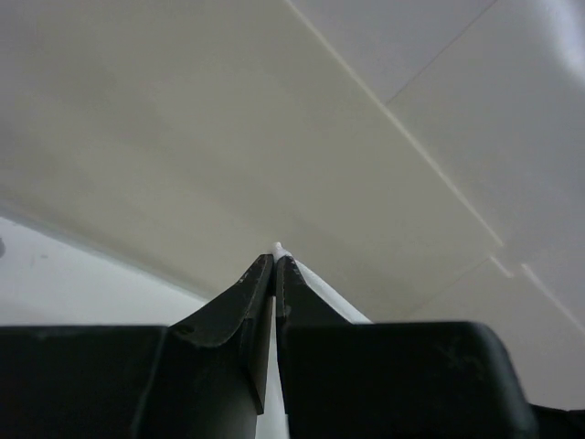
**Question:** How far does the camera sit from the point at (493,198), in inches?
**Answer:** 30.4in

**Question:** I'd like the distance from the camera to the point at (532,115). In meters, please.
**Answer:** 0.660m

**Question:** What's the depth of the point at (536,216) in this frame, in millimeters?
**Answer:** 826mm

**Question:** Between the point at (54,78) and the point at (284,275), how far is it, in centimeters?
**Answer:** 53.6cm

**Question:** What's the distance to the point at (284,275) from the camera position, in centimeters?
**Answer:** 11.6cm

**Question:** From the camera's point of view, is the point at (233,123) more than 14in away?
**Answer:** yes

